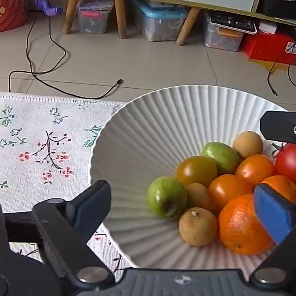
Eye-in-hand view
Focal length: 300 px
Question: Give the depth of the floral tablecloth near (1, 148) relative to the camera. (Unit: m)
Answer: 0.233 meters

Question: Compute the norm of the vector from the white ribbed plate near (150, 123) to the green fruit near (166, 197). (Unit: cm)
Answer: 8.3 centimeters

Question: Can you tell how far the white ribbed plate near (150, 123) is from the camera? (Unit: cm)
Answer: 25.0 centimeters

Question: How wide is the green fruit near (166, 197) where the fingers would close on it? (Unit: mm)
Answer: 26 millimeters

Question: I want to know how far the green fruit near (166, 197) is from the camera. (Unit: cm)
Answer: 18.2 centimeters

